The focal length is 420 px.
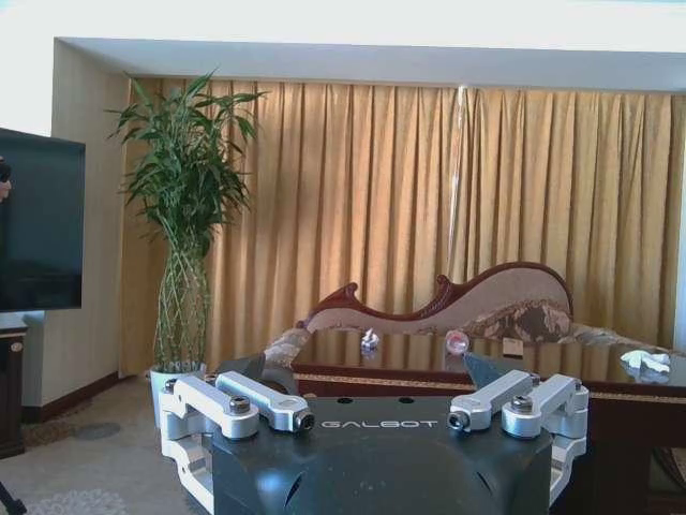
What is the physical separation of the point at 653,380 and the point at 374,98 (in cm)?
268.5

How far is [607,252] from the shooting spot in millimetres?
3133

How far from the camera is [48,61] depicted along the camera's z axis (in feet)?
8.073

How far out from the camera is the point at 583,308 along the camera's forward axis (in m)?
3.171

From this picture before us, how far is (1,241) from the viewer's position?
83.87 inches

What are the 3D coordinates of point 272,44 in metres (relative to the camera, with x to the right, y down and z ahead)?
(-0.418, -1.271, 2.439)

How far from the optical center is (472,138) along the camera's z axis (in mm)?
3161

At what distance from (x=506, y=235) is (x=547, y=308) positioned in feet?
3.175

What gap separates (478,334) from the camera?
2.349 m

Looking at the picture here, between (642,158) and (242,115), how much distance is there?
303.4cm

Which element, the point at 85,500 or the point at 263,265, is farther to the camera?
the point at 263,265

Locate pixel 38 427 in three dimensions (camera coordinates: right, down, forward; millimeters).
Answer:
(-1785, 956, 2437)

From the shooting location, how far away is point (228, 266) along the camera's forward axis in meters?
3.247

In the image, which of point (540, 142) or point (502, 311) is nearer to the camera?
point (502, 311)

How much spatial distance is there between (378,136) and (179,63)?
1.474 meters

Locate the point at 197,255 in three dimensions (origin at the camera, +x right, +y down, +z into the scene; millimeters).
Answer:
(-903, -45, 2590)

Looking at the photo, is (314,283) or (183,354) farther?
(314,283)

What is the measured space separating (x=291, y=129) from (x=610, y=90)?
2363 millimetres

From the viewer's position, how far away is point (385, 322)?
101.67 inches

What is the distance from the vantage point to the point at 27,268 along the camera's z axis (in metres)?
2.229

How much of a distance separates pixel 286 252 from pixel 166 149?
115.5 centimetres

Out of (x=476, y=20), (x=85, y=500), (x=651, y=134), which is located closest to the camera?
(x=85, y=500)

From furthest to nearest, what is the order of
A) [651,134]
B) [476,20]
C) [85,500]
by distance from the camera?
[651,134] > [476,20] > [85,500]
